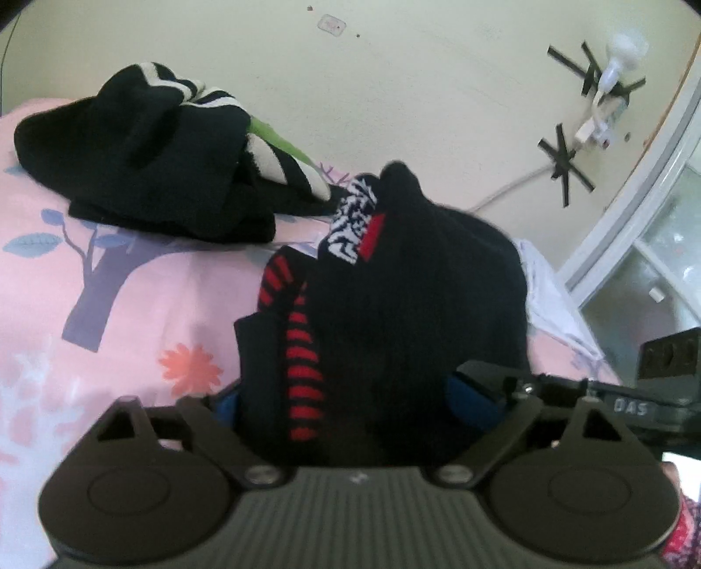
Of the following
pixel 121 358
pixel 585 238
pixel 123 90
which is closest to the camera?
pixel 121 358

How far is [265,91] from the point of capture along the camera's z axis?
0.367 metres

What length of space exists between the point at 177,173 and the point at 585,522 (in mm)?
230

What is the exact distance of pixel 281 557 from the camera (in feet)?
0.123

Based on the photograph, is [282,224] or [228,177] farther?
[282,224]

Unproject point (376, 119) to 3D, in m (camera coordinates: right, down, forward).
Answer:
(0.024, -0.269, 0.428)

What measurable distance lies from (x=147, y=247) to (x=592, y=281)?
86.5cm

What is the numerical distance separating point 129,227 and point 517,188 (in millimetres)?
618

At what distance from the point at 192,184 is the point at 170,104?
0.278 ft

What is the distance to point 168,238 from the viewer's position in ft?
0.619

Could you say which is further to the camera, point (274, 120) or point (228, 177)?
point (274, 120)

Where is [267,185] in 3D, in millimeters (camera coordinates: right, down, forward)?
(-78, -94, 249)

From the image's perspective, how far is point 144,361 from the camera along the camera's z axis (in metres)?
0.121

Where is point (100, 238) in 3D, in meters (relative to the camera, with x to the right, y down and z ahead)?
(-0.165, -0.038, 0.152)

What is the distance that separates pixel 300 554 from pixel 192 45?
1.668 feet

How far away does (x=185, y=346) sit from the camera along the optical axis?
141mm

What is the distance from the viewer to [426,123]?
0.444 meters

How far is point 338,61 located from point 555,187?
0.491 metres

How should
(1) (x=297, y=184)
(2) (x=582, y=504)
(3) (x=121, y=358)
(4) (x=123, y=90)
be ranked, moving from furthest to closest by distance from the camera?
(1) (x=297, y=184) → (4) (x=123, y=90) → (3) (x=121, y=358) → (2) (x=582, y=504)

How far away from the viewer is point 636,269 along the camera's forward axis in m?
0.561

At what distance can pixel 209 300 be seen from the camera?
6.73 inches

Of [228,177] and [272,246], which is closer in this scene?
[228,177]

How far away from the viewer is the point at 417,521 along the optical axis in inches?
1.84
